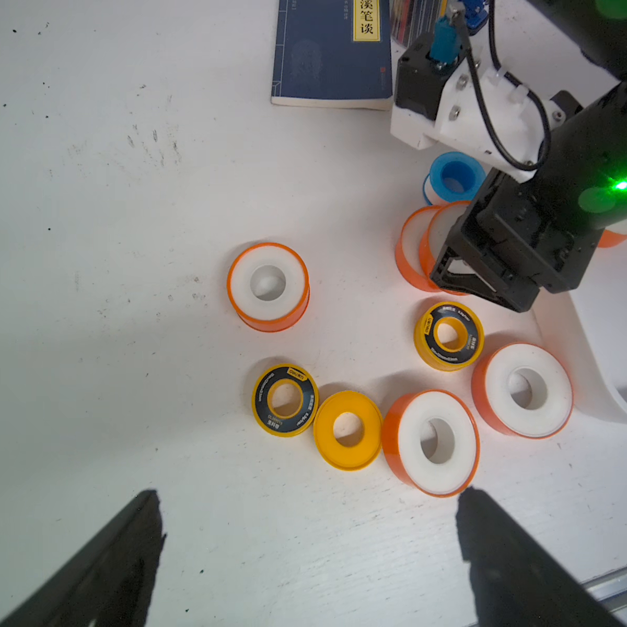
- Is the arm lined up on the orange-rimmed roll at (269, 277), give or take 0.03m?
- no
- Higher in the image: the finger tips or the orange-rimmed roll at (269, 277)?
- The orange-rimmed roll at (269, 277) is higher in the image.
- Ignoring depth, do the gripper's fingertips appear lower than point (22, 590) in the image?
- No.
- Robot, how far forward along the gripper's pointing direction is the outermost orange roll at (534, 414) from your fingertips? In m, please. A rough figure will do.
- 0.15m along the approach axis.
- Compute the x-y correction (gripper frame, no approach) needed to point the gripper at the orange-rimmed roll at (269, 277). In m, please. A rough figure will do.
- Shift 0.05m left and 0.03m down.
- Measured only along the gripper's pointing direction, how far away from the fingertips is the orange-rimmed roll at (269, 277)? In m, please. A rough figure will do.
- That'd be 0.24m.
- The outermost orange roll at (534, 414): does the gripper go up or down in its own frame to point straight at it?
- It's down.
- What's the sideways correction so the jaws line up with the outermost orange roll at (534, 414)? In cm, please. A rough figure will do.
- Estimate: 17cm right.
